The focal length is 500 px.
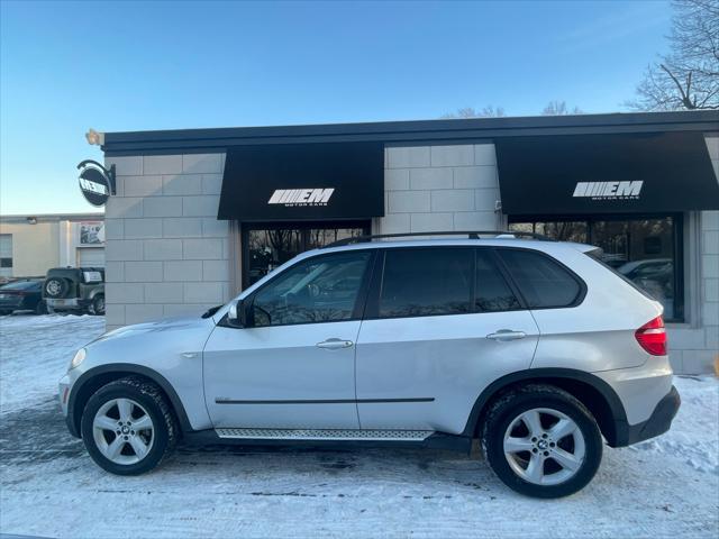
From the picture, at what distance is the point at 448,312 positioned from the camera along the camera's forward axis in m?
3.68

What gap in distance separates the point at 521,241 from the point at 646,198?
4.07m

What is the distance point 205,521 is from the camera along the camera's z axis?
10.9 feet

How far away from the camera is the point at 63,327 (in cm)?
1341

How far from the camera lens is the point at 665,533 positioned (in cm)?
315

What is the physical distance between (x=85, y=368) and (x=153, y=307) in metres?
4.35

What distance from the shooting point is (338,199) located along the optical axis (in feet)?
24.0

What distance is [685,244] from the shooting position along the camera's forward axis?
7.45 metres

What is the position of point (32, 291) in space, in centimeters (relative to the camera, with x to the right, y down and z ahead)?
(-1202, 80, 1822)

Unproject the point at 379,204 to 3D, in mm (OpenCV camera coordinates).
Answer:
(289, -950, 7297)

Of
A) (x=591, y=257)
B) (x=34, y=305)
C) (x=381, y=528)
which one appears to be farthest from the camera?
(x=34, y=305)

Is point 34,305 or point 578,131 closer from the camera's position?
point 578,131

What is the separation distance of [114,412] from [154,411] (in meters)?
0.40

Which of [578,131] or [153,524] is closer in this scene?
[153,524]

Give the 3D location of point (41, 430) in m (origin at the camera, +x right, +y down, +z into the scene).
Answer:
(-3.38, 1.71, 5.27)

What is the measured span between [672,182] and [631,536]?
5443 millimetres

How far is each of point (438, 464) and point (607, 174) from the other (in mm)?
4989

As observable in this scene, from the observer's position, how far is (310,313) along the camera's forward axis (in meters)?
3.81

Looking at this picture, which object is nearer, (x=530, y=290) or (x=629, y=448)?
(x=530, y=290)

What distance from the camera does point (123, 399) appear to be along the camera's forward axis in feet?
12.7

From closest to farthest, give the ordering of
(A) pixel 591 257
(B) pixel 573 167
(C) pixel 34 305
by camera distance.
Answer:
(A) pixel 591 257
(B) pixel 573 167
(C) pixel 34 305

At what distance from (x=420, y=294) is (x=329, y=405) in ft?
3.52

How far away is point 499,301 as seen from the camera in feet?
12.1
